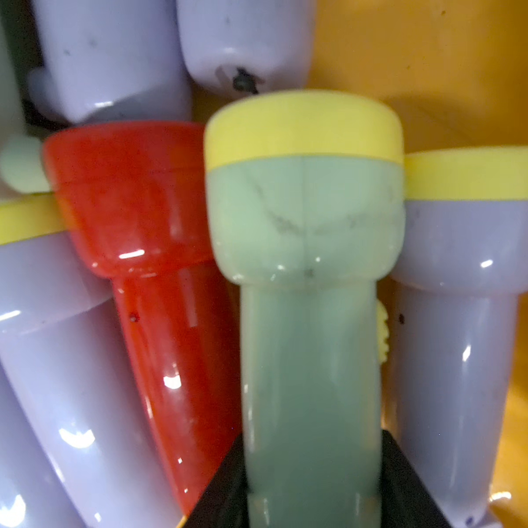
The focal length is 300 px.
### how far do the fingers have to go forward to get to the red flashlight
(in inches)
Roughly 0.2 inches ahead of the tips.

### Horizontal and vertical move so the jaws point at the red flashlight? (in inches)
Roughly 1.6 inches left and 3.0 inches up.

